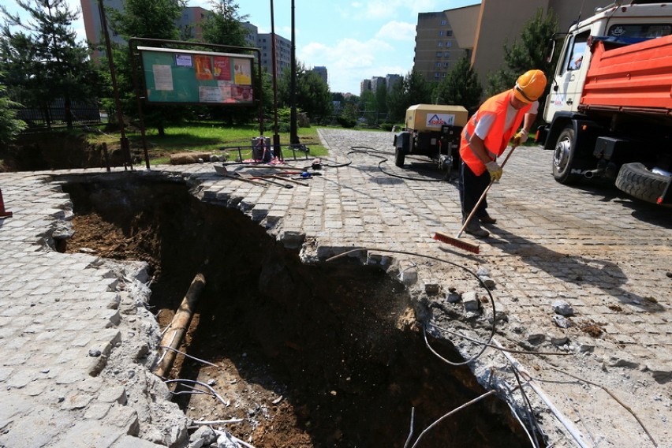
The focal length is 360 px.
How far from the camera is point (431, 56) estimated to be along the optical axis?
69062 millimetres

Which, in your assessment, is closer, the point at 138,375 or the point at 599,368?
the point at 599,368

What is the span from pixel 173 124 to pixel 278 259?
47.2ft

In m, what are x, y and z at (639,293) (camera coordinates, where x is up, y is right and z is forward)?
(-0.66, 2.88, 3.43)

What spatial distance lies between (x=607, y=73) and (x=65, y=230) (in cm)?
950

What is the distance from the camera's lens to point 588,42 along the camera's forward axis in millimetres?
7293

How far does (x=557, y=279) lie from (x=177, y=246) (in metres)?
6.22

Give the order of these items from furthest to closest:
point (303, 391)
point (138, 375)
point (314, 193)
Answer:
point (314, 193)
point (303, 391)
point (138, 375)

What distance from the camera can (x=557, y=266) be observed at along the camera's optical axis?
3.92 meters

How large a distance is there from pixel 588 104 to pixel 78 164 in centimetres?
1686

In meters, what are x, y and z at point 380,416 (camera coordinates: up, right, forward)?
(-1.84, 0.43, 3.44)

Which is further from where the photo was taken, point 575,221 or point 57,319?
point 575,221

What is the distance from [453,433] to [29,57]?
22.7m

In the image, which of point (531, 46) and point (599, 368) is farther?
point (531, 46)

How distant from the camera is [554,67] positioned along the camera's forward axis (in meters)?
17.7

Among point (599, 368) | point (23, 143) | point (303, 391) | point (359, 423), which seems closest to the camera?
point (599, 368)

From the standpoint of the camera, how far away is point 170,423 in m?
2.67

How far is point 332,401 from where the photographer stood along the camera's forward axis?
3.92 m

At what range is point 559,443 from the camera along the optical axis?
2.06 meters

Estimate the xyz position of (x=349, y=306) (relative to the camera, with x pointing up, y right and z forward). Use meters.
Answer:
(-0.92, 0.15, 4.04)

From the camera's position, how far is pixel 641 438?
2.02 meters

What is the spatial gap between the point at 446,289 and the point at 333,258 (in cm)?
124

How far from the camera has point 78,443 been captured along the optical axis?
7.25ft
